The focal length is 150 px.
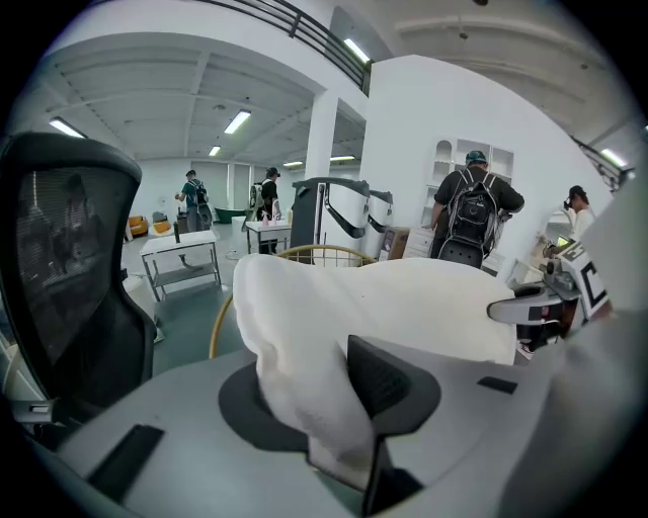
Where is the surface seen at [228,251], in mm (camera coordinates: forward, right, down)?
(3033, -2127, -254)

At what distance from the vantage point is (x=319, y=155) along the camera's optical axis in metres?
1.76

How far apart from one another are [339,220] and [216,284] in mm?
1445

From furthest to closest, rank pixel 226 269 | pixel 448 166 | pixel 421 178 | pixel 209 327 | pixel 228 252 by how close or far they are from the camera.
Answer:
pixel 228 252
pixel 226 269
pixel 421 178
pixel 448 166
pixel 209 327

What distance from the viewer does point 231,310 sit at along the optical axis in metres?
1.13

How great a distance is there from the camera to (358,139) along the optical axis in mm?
3393

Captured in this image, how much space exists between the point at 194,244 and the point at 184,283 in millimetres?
600

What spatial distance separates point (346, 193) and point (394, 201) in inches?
44.90

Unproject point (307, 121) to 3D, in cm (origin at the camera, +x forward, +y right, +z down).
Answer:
(271.0, -40.4, -317.8)

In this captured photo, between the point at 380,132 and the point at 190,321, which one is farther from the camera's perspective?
the point at 380,132

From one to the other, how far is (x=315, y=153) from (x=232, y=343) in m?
2.24

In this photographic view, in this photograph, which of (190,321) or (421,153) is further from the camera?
(421,153)

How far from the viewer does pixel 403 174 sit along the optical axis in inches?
71.64

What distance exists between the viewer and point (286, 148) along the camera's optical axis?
4.42 metres

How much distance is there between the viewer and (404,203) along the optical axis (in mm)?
1900

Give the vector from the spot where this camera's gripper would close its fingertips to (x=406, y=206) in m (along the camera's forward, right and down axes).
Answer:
(1.776, 1.102, -0.823)

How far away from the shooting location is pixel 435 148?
137.3 centimetres

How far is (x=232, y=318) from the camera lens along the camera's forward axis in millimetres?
1052

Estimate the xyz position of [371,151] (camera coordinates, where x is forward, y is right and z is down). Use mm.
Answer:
(2109, 742, -1818)

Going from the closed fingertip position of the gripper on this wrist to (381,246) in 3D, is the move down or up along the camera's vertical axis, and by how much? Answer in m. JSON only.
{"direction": "up", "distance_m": 0.264}

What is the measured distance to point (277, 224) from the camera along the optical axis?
2.06 m

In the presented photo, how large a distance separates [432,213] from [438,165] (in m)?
0.85

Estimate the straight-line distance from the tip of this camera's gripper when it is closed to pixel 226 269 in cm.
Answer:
275.8

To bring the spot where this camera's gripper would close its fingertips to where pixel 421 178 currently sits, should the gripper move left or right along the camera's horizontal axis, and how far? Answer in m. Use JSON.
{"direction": "right", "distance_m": 1.240}

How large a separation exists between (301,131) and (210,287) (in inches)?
164.31

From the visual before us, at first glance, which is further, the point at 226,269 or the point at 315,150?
the point at 226,269

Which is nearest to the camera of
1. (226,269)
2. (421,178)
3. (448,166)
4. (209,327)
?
(209,327)
